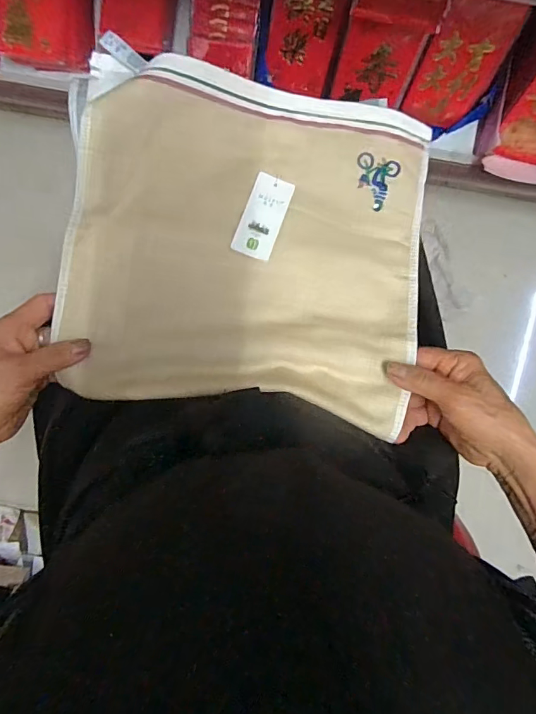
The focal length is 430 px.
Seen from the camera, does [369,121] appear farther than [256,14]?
No

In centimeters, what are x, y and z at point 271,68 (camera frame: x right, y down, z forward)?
(0.5, -39.9, 59.6)

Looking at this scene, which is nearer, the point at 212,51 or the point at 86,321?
the point at 86,321

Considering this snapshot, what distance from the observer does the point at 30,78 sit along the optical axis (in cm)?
63.8

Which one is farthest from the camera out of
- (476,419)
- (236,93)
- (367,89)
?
(367,89)

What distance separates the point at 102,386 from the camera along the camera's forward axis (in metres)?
0.364

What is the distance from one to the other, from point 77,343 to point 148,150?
6.52 inches

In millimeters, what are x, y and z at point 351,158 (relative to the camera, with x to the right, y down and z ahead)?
(74, -176, 381)

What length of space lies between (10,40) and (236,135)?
0.475 meters

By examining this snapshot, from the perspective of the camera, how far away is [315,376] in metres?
0.364

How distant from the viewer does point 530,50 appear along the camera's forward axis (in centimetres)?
53.7

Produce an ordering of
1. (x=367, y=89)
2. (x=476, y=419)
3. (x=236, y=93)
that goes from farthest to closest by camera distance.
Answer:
(x=367, y=89) → (x=236, y=93) → (x=476, y=419)

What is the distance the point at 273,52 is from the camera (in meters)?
0.584

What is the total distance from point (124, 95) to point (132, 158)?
4.3 cm

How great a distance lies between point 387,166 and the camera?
0.383m

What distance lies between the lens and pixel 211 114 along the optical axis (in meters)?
0.350

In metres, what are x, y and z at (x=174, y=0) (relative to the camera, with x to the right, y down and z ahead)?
(-0.130, -0.497, 0.600)

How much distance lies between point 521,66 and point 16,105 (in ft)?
3.000

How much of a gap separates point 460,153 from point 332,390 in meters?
0.501

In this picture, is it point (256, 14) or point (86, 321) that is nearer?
point (86, 321)

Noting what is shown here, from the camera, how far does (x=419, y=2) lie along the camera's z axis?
457 millimetres

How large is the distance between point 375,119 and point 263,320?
0.205m

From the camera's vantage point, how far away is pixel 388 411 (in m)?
0.354
